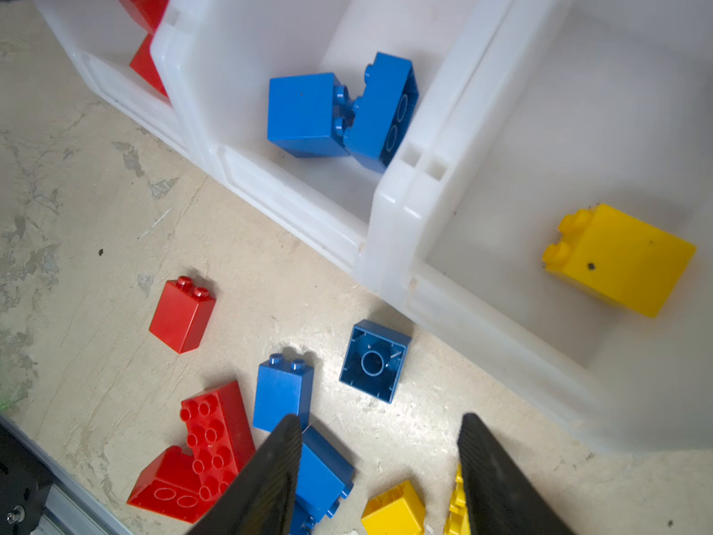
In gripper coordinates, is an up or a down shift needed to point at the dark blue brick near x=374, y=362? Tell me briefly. You'd move down.
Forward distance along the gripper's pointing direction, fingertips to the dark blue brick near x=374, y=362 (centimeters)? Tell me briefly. Around 7.0 cm to go.
